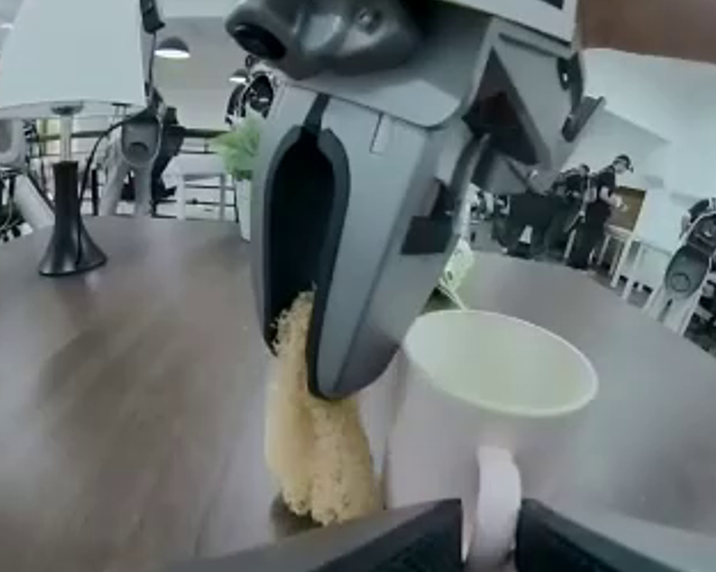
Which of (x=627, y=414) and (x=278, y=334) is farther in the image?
(x=627, y=414)

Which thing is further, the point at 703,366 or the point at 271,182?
the point at 703,366

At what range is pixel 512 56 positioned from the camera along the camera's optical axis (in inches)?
2.76

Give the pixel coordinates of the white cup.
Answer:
(487, 403)

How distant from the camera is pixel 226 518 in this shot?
0.15 m

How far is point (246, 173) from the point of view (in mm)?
547

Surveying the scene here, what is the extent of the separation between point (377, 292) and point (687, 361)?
0.48m

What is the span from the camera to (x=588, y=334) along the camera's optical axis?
375 mm

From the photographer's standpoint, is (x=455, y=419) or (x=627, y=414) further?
(x=627, y=414)

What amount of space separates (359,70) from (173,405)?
0.22 m

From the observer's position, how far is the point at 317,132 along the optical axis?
0.12m

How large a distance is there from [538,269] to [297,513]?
0.69 meters

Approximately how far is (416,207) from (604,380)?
0.989 ft

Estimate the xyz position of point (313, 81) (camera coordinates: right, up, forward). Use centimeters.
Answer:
(-1.8, 6.8, 11.5)

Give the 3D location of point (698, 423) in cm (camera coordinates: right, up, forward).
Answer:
(29.9, -12.3, 19.6)

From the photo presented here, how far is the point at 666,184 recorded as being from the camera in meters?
3.08

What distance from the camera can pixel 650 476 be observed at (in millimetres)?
152

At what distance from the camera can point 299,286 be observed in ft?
0.52
